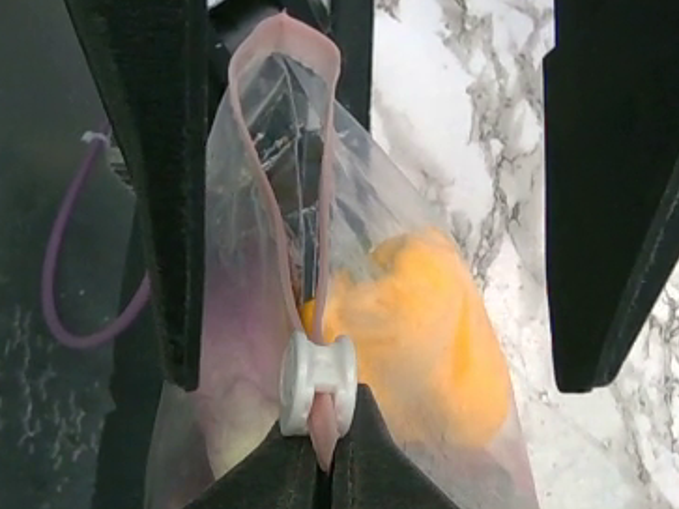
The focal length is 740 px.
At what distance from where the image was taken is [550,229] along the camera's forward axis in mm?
130

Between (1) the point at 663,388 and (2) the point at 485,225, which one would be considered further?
(2) the point at 485,225

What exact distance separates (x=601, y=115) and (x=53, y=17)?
0.555 metres

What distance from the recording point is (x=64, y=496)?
17.00 inches

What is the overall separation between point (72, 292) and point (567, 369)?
1.382 feet

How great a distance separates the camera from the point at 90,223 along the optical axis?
505 mm

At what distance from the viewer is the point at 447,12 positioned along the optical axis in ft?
1.884

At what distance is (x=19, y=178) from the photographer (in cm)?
52.2

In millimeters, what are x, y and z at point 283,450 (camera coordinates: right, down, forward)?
(-8, 28, 102)

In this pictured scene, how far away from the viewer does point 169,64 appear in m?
0.084

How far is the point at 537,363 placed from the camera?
455mm

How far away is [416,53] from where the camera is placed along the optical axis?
559 millimetres

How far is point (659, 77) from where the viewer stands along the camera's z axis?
104 mm

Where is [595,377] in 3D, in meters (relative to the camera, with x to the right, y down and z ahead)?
(0.042, 0.020, 0.116)

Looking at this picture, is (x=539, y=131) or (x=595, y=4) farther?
(x=539, y=131)

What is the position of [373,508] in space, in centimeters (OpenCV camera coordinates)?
(0.4, 2.9, 8.1)

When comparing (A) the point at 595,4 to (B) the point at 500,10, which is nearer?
(A) the point at 595,4

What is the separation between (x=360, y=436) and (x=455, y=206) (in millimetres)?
408

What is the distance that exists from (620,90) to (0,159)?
0.504m

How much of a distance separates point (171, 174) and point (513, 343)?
39.7 centimetres

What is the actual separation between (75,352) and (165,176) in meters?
0.411

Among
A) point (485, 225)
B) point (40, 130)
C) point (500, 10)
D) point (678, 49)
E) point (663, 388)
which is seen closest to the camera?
point (678, 49)

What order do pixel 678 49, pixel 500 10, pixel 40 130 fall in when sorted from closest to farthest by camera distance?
pixel 678 49
pixel 40 130
pixel 500 10
